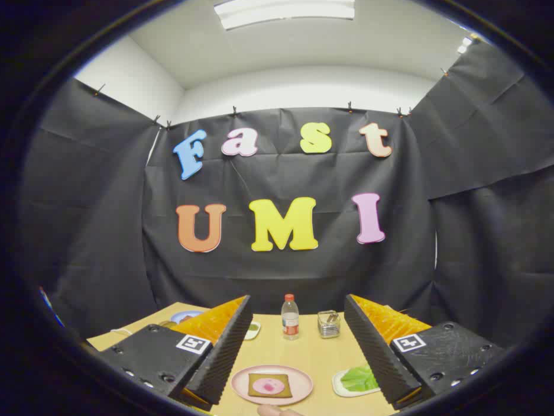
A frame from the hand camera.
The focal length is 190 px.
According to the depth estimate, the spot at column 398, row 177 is 93.1 centimetres from the camera.
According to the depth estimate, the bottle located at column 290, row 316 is 55.3 centimetres from the camera.
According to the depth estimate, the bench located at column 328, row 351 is 44.4 centimetres from the camera.
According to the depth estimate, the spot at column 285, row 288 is 90.8 centimetres from the camera.
